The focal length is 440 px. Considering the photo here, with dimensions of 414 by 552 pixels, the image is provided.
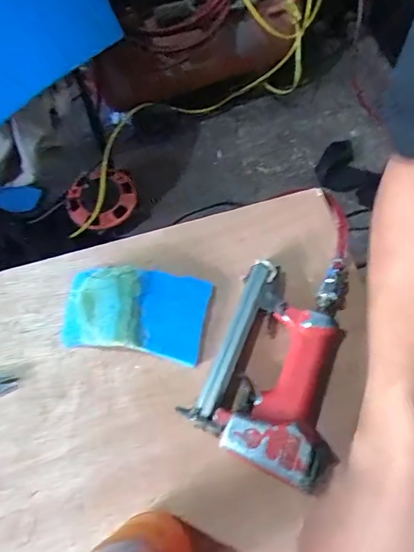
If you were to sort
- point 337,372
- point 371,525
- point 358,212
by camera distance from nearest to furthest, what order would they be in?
point 371,525 → point 337,372 → point 358,212

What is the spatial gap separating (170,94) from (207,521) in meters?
1.238

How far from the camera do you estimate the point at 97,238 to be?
1314mm

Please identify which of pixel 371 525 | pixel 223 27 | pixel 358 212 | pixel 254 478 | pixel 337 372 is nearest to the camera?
pixel 371 525

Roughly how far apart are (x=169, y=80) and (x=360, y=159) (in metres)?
0.635

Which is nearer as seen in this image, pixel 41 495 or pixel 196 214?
pixel 41 495

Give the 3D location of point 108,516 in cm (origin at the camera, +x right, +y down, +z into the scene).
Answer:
(-9.6, 23.6, 43.4)

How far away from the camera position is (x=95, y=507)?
43.5 centimetres

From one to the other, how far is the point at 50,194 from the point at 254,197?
2.121 ft

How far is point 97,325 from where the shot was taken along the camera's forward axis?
1.553 feet

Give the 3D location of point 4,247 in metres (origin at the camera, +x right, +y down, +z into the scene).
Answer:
(-0.593, -0.085, 1.299)

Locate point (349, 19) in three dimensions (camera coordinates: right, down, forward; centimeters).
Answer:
(50.2, -90.5, 156.6)

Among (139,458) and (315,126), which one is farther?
(315,126)

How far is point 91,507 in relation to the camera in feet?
1.428

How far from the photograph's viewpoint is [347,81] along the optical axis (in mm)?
1443

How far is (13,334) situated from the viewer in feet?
1.660

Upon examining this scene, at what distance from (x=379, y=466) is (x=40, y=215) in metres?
1.218

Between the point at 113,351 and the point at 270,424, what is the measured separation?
18.6 centimetres

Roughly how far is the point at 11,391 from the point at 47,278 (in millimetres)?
134

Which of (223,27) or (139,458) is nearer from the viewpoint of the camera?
(139,458)

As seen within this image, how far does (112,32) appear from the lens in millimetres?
954

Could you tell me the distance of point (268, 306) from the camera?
19.25 inches

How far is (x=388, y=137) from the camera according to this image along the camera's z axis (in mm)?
1399
